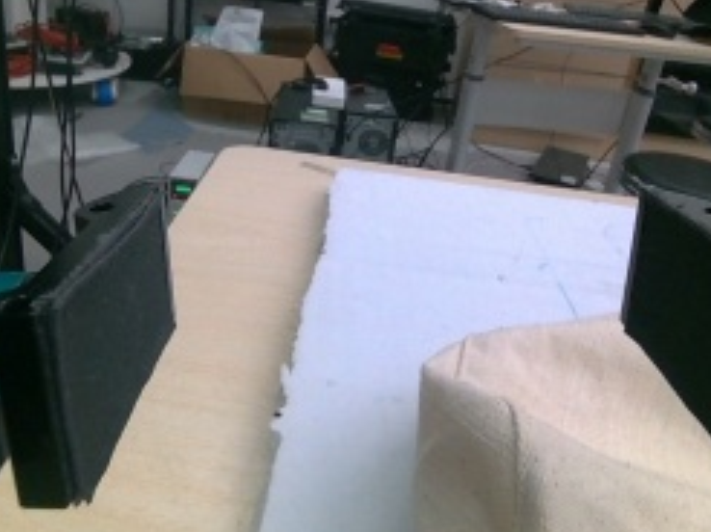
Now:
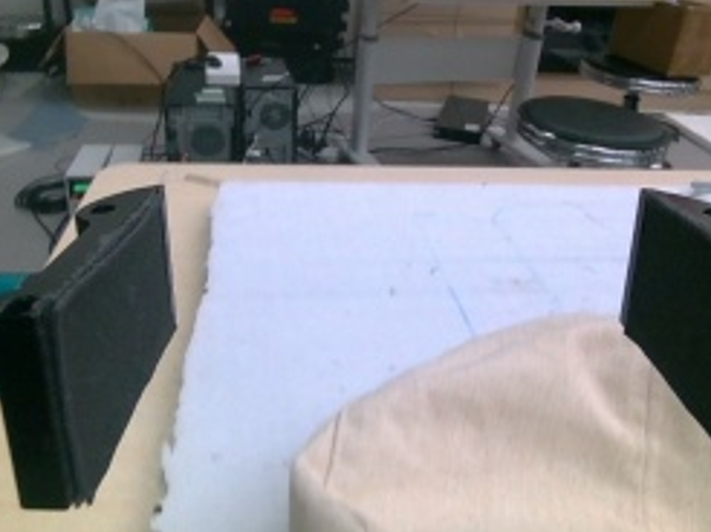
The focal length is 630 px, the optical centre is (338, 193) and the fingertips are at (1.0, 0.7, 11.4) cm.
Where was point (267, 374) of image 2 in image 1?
[380, 325]
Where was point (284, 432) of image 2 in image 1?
[394, 372]
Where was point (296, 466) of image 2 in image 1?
[427, 367]
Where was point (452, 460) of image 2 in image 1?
[570, 398]
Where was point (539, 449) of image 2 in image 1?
[654, 409]
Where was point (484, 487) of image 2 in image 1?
[599, 430]
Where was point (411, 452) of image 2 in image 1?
[532, 382]
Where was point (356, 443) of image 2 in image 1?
[481, 363]
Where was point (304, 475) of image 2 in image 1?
[436, 372]
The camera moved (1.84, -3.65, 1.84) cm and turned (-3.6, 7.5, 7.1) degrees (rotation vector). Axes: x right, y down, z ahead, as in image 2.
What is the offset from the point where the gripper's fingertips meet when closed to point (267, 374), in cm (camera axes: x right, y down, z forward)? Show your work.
In image 1: (380, 325)
Lens distortion: small
Corrected for the turn = (380, 325) rotated by (3.6, -7.5, -7.1) degrees = (311, 283)
Parallax in y = 283 - 374 = -91 px
Pixels from centre = 283 - 193 = 90 px
Depth = (focal length * move down - pixels from centre * move ahead) / parallax = (630 * (-3.65) - 90 * 1.84) / (-91) = (-2299.5 - 165.6) / (-91) = -2465.1 / (-91) = 27.1 cm
Right of the camera = (x - centre x) * depth / focal length = (267 - 338) * 27.1 / 630 = -3.1 cm
Down from the camera = (y - centre y) * depth / focal length = (374 - 193) * 27.1 / 630 = 7.8 cm
Offset = (right, down, depth) - fingertips = (-3.1, 7.8, 27.1) - (1.0, 0.7, 11.4) = (-4.1, 7.1, 15.7) cm
Between the fingers? no
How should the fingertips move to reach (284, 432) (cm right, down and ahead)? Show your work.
In image 1: (394, 372)
Lens distortion: small
Corrected for the turn = (394, 372) rotated by (3.6, -7.5, -7.1) degrees = (330, 326)
Parallax in y = 326 - 432 = -106 px
Pixels from centre = 326 - 193 = 133 px
Depth = (focal length * move down - pixels from centre * move ahead) / parallax = (630 * (-3.65) - 133 * 1.84) / (-106) = (-2299.5 - 244.72) / (-106) = -2544.22 / (-106) = 24.0 cm
Right of the camera = (x - centre x) * depth / focal length = (284 - 338) * 24.0 / 630 = -2.1 cm
Down from the camera = (y - centre y) * depth / focal length = (432 - 193) * 24.0 / 630 = 9.1 cm
Offset = (right, down, depth) - fingertips = (-2.1, 9.1, 24.0) - (1.0, 0.7, 11.4) = (-3.1, 8.4, 12.6) cm
Between the fingers? no
